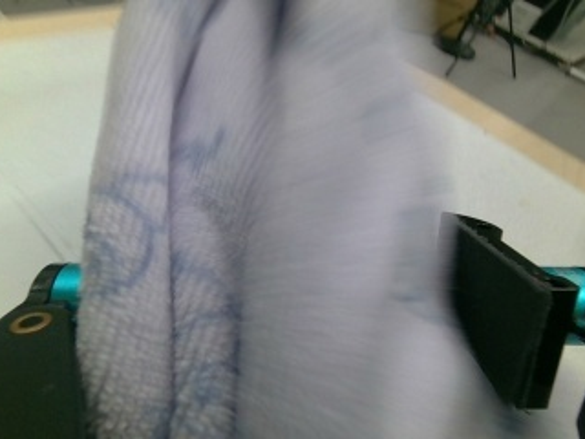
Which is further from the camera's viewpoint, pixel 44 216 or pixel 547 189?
pixel 547 189

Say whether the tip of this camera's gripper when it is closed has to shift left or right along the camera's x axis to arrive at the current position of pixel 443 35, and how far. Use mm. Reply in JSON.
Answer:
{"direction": "right", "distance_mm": 909}

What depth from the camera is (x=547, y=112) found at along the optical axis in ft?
6.934

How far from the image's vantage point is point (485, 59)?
2424mm

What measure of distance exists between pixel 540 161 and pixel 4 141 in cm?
40.7

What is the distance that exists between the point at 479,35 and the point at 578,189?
282.6 cm

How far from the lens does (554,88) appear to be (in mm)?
2397

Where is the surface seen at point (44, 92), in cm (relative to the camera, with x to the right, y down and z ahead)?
(-14.9, -7.7, 23.1)

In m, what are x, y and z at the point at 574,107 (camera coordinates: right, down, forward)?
(1.578, -0.630, 2.277)

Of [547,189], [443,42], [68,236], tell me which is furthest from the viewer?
[443,42]

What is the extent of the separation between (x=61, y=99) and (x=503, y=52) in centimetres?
300.0

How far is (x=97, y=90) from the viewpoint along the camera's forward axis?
9.71 inches

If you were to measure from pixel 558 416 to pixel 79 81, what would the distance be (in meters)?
0.314

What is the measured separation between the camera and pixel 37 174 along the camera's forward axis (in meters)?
0.189

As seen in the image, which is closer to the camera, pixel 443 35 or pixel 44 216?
pixel 44 216

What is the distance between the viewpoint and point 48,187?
7.32 inches

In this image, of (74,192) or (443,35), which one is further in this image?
(443,35)

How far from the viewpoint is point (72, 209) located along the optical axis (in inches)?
7.13

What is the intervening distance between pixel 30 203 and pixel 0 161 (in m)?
0.033

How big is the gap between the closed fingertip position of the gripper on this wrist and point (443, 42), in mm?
2669

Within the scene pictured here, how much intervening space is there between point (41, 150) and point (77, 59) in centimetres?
9.8

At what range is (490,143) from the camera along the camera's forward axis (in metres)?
0.338

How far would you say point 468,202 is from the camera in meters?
0.272

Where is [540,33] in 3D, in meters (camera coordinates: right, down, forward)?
(1.669, -1.254, 2.736)

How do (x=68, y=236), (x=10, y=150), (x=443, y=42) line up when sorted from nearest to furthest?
(x=68, y=236) → (x=10, y=150) → (x=443, y=42)

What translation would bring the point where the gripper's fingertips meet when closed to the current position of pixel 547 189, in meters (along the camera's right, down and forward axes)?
(0.191, -0.031, 0.198)
